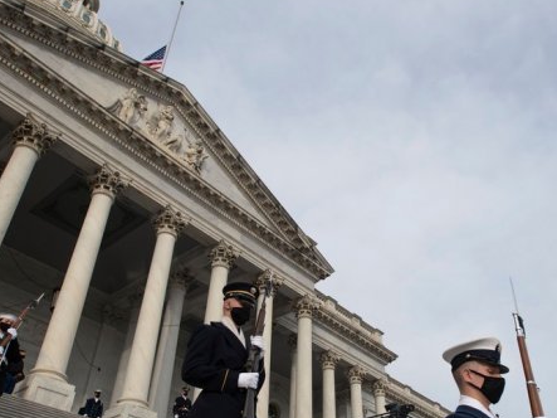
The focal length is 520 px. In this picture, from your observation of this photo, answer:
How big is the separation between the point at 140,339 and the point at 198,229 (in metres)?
5.44

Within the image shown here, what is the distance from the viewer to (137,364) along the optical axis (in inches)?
674

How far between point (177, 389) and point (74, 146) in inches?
570

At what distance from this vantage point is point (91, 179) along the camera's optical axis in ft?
62.3

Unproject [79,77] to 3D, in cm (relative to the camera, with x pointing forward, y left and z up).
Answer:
(1997, 689, 452)

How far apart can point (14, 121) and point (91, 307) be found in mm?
11255

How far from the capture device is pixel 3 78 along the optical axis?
17.3 m

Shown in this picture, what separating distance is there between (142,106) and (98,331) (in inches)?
431

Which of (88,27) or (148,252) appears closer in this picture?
(148,252)

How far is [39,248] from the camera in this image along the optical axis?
24.6 m

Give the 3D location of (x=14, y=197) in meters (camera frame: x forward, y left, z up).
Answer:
(15.76, 7.34, 0.25)

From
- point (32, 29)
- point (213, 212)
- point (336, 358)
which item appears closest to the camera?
point (32, 29)

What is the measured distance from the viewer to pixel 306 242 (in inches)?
1009

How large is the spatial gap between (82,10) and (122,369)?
34390 mm

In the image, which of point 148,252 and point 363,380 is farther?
point 363,380

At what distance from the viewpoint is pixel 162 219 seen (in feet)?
66.6

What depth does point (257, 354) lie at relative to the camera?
3886mm

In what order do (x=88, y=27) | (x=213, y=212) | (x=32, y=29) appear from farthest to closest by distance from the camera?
(x=88, y=27) → (x=213, y=212) → (x=32, y=29)

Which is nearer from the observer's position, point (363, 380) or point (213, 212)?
point (213, 212)

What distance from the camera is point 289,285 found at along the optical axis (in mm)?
24460

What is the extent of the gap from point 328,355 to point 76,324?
16290 mm

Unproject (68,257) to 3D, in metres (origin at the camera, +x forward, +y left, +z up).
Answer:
(25.17, 9.54, -2.34)

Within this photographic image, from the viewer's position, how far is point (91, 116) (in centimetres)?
1921
